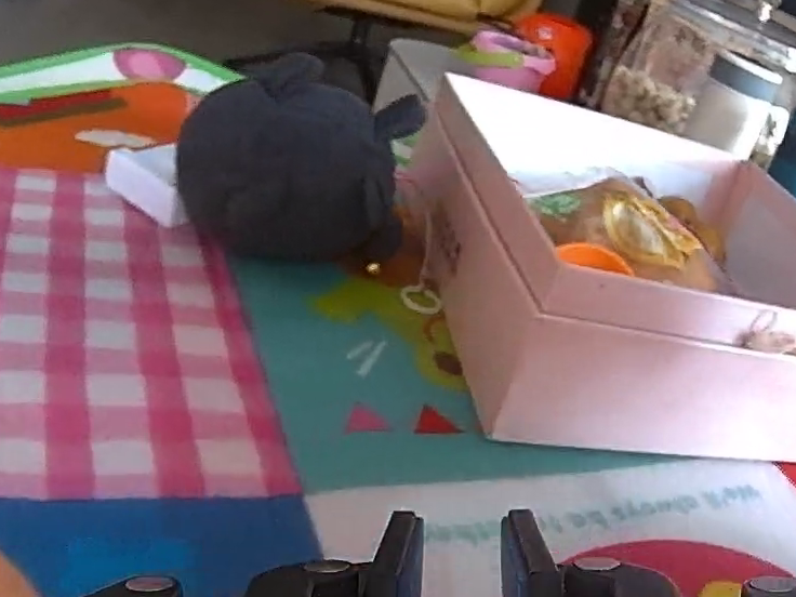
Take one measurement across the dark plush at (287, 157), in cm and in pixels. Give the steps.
Physical size ≈ 8.3 cm
Edges: (181, 137), (394, 177)
Apparent size = √((394 − 181)² + (177 − 137)²) = 217 px
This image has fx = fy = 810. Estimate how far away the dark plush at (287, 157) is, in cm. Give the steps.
Depth = focal length × physical size ÷ apparent size = 810 × 8.3 ÷ 217 = 31.0 cm
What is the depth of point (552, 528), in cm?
24.5
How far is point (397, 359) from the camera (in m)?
0.294
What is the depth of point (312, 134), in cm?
28.8
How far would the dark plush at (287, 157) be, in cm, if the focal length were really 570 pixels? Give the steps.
Depth = focal length × physical size ÷ apparent size = 570 × 8.3 ÷ 217 = 21.8 cm
